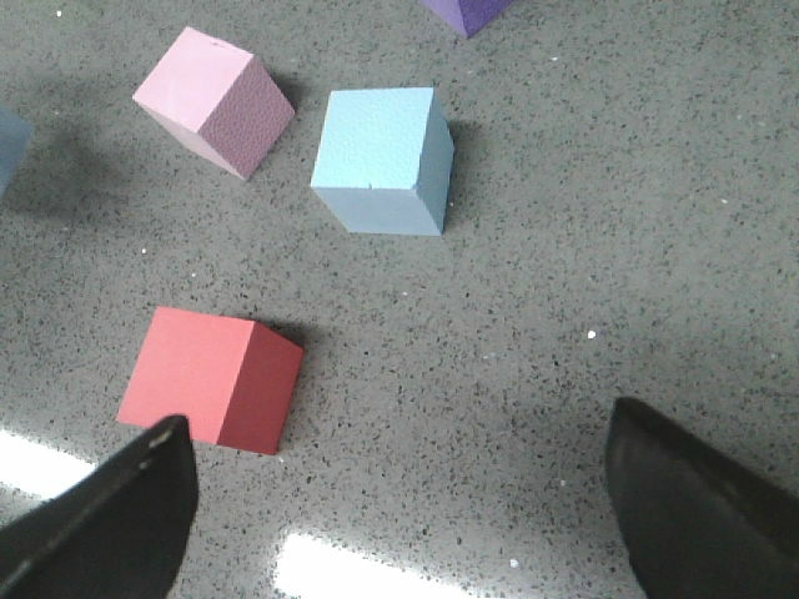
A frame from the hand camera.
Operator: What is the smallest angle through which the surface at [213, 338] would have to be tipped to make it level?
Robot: 0 deg.
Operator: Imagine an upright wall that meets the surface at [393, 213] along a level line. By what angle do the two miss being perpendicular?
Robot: 88 deg.
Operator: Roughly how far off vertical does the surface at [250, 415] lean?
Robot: 1 deg.
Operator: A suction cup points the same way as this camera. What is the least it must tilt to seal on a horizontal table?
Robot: 25 deg.
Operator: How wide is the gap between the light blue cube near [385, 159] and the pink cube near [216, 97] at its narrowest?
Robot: 6.6 centimeters.
